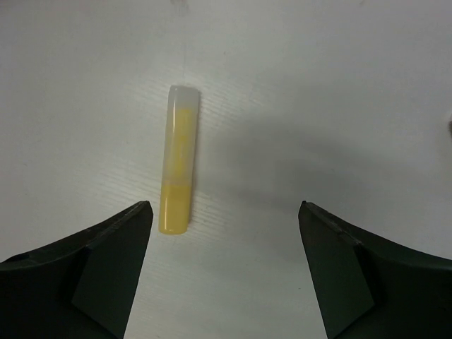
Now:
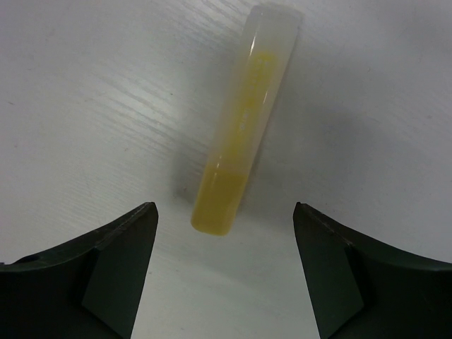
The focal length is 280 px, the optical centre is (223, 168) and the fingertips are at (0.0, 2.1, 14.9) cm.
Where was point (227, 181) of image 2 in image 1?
[178, 192]
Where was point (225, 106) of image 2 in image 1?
[167, 144]
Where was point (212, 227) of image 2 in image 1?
[173, 228]
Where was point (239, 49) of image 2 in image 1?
[167, 110]
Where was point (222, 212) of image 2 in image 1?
[178, 215]
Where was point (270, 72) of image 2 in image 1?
[189, 120]
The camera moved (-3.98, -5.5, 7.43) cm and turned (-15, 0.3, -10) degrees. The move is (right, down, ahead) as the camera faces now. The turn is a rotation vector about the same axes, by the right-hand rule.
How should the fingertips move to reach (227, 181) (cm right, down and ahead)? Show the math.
In image 1: (178, 192)
Lens distortion: small
Corrected for the turn = (178, 192) rotated by (15, -0.3, 10) degrees = (179, 110)
Shift in y = 110 - 181 = -71 px
Pixels from centre = 110 - 168 = -58 px
Depth = (focal length * move down - pixels from centre * move ahead) / shift = (280 * (-5.5) - (-58) * 7.43) / (-71) = (-1540 - (-430.94)) / (-71) = -1109.06 / (-71) = 15.6 cm
Right of the camera = (x - centre x) * depth / focal length = (227 - 223) * 15.6 / 280 = 0.2 cm
Down from the camera = (y - centre y) * depth / focal length = (181 - 168) * 15.6 / 280 = 0.7 cm
From the fingertips = (right, down, depth) - fingertips = (0.2, 0.7, 15.6) - (0.0, 2.1, 14.9) = (0.2, -1.4, 0.7) cm
Would closing now pinch that exact spot? maybe
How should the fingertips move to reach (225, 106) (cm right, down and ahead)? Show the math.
In image 1: (167, 144)
Lens distortion: small
Corrected for the turn = (167, 144) rotated by (15, -0.3, 10) degrees = (174, 57)
Shift in x = 174 - 225 = -51 px
Pixels from centre = 174 - 223 = -49 px
Depth = (focal length * move right - pixels from centre * move ahead) / shift = (280 * (-3.98) - (-49) * 7.43) / (-51) = (-1114.4 - (-364.07)) / (-51) = -750.33 / (-51) = 14.7 cm
Right of the camera = (x - centre x) * depth / focal length = (225 - 223) * 14.7 / 280 = 0.1 cm
Down from the camera = (y - centre y) * depth / focal length = (106 - 168) * 14.7 / 280 = -3.3 cm
From the fingertips = (right, down, depth) - fingertips = (0.1, -3.3, 14.7) - (0.0, 2.1, 14.9) = (0.1, -5.4, -0.2) cm
Would closing now pinch that exact spot? no
